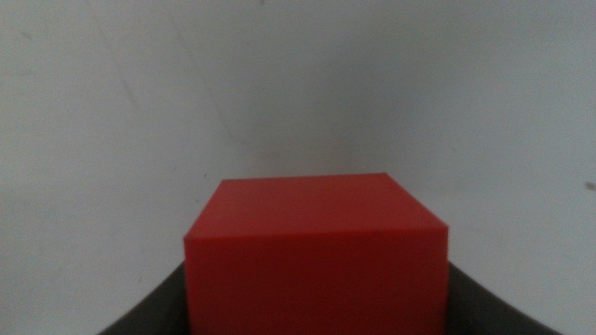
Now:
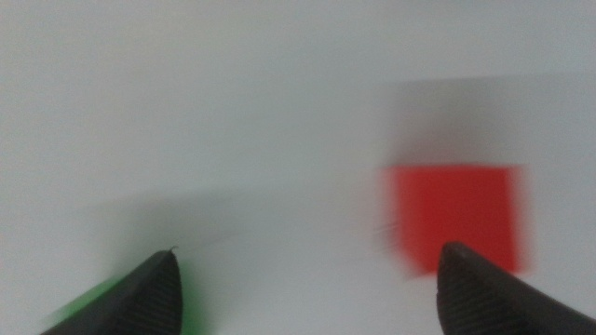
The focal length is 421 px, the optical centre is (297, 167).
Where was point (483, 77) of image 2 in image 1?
[375, 25]
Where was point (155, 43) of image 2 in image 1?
out of view
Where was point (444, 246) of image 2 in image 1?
on the gripper
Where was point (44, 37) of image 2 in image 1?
out of view
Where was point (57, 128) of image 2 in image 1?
out of view
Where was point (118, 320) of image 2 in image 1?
on the gripper
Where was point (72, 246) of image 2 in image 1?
out of view
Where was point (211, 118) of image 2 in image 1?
out of view
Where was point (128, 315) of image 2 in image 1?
on the gripper
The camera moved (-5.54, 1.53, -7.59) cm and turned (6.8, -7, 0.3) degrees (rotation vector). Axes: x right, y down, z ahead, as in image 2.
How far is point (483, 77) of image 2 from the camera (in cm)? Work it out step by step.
Same point in image 1: (375, 25)
Lens distortion: small
With the camera's turn undone = (375, 25) rotated by (-6.8, 7, -0.3) degrees = (426, 75)
Parallax in x = 426 − 483 = -57 px
Pixels from centre = 426 − 297 = 129 px
Depth = (focal length × move right − pixels from centre × move ahead) / parallax = (421 × (-5.54) − 129 × (-7.59)) / (-57) = (-2332.34 − (-979.11)) / (-57) = -1353.23 / (-57) = 23.7 cm
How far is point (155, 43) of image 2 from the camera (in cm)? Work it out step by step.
Same point in image 1: out of view, so can't triangulate
Depth ≈ 23.9 cm
